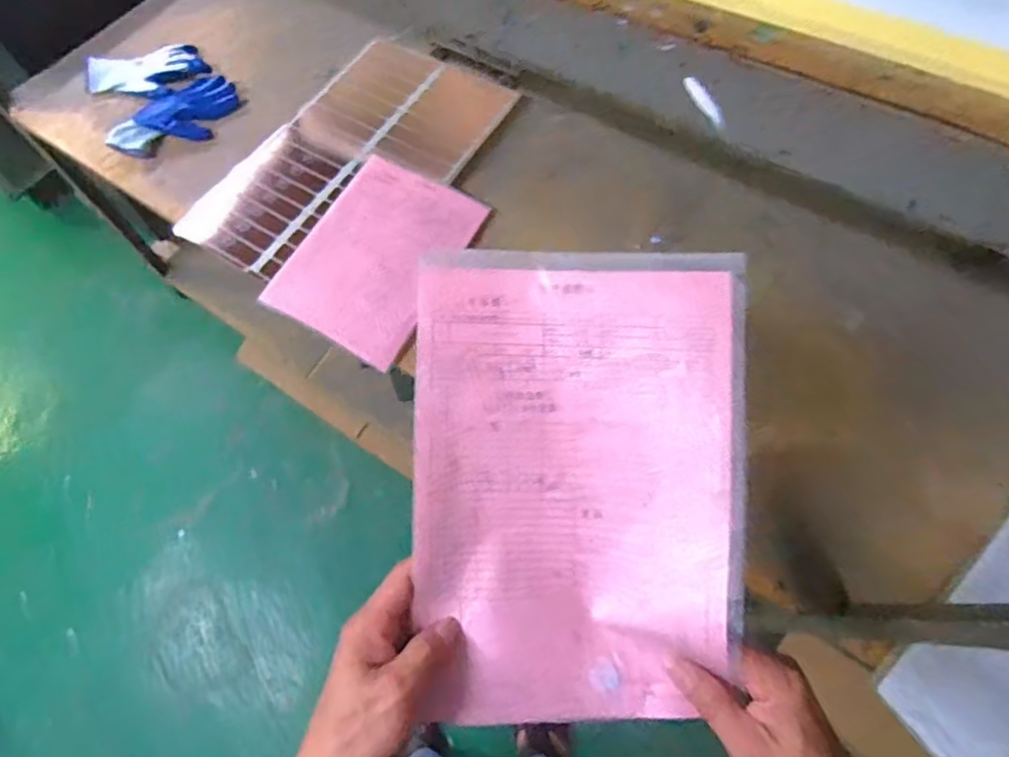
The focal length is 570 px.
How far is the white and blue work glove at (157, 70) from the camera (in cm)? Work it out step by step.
Edges: (85, 85), (211, 66)
Real size ≈ 22.9 cm
Size in the image = √((211 − 85)² + (85 − 66)²) = 127 px
Distance = focal length × real size ÷ size in the image = 570 × 22.9 ÷ 127 = 102.8 cm
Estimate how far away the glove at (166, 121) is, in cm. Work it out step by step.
Edges: (105, 144), (239, 94)
Real size ≈ 24.8 cm
Size in the image = √((239 − 105)² + (144 − 94)²) = 143 px
Distance = focal length × real size ÷ size in the image = 570 × 24.8 ÷ 143 = 98.9 cm
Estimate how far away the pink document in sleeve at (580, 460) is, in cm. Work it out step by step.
Edges: (580, 252), (580, 720)
Real size ≈ 31.3 cm
Size in the image = 720 − 252 = 468 px
Distance = focal length × real size ÷ size in the image = 570 × 31.3 ÷ 468 = 38.1 cm
